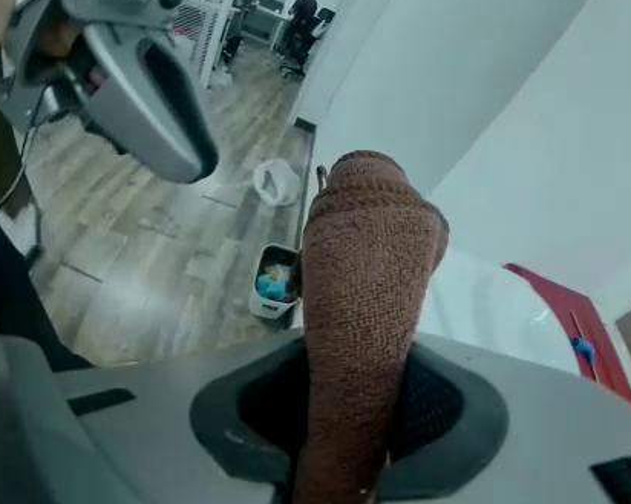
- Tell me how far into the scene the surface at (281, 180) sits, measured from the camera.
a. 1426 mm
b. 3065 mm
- a. 1426 mm
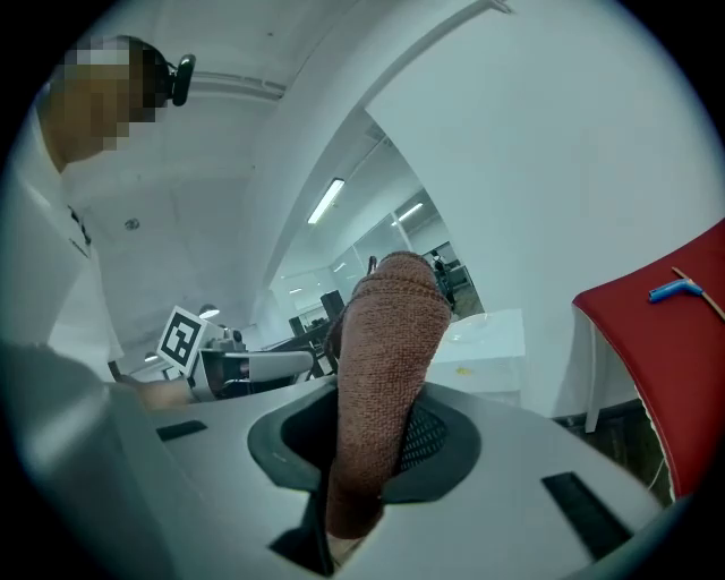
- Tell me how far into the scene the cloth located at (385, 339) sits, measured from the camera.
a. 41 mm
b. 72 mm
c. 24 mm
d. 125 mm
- b. 72 mm
